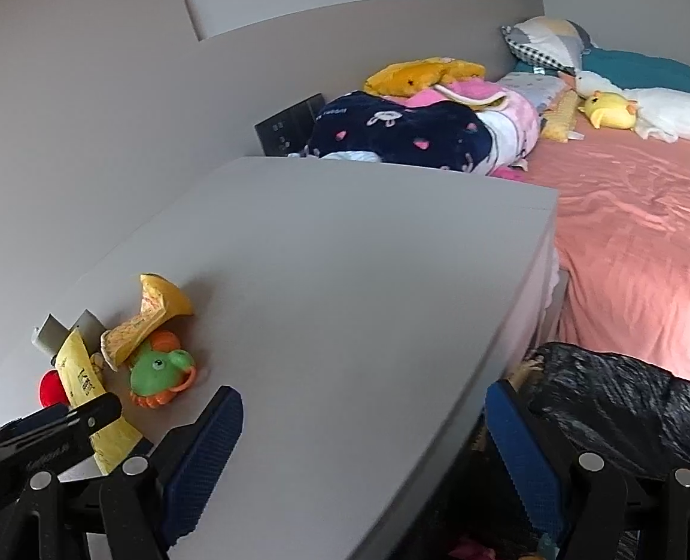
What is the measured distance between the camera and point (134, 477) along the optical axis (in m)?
0.07

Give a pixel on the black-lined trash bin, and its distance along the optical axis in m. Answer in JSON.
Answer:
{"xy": [662, 398], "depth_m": 0.212}

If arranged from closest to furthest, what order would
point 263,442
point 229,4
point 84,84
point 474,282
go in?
1. point 263,442
2. point 474,282
3. point 84,84
4. point 229,4

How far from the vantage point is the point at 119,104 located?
15.67 inches

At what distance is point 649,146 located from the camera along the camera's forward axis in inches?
32.52

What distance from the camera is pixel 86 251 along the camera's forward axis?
1.395ft

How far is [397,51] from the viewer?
2.617ft

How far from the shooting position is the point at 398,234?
296 mm

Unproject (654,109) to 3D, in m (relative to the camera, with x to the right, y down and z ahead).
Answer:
(1.092, -0.634, 0.856)

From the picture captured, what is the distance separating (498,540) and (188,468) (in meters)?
0.39

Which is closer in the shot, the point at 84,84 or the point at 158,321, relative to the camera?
the point at 158,321

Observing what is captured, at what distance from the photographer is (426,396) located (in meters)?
0.18

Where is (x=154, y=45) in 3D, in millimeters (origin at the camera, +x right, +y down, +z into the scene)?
(-280, -341, 399)

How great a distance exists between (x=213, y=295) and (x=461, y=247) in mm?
206

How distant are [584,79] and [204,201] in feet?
4.79

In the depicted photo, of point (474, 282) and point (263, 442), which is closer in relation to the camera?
point (263, 442)

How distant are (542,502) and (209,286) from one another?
0.995 ft

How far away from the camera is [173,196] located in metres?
0.51
